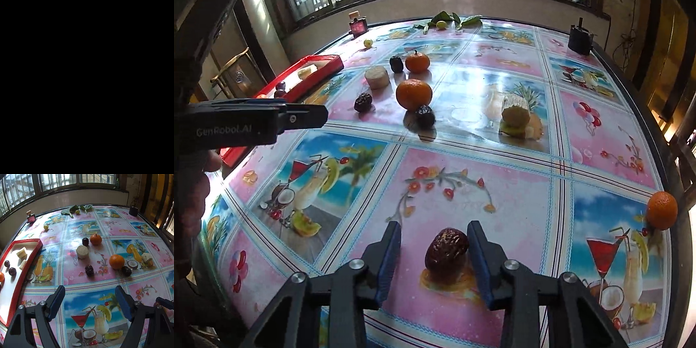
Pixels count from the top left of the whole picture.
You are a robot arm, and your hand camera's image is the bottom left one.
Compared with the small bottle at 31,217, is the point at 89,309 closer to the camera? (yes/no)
yes
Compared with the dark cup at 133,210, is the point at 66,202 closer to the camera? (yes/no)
no
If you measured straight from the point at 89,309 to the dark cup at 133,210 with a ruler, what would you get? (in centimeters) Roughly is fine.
approx. 52 centimeters
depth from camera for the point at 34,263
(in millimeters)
approx. 213 millimeters
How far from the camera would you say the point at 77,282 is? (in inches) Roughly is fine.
approx. 7 inches
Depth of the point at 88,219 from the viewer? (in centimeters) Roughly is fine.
approx. 34 centimeters
